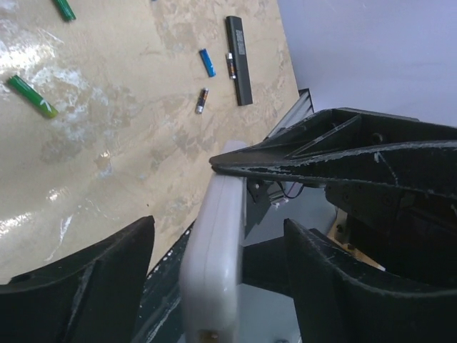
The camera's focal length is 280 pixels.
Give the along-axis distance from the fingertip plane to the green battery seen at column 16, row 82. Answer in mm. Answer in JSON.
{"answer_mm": 136}
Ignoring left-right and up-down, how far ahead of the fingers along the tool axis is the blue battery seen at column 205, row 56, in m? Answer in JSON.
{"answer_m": 0.339}
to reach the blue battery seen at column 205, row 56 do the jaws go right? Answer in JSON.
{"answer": false}
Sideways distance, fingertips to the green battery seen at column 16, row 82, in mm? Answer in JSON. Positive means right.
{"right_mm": -176}
